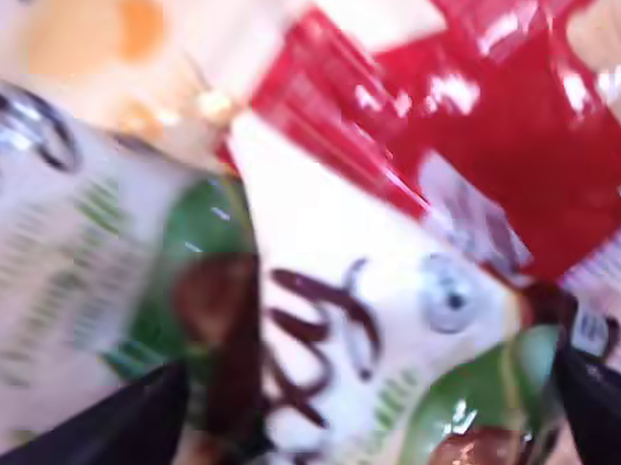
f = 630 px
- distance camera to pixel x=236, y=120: 11.7 centimeters
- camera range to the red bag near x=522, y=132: 14.3 centimeters
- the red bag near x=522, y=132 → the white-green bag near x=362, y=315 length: 6.6 centimeters
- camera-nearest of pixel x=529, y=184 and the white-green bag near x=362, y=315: The white-green bag near x=362, y=315
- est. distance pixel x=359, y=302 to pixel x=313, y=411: 2.0 centimeters
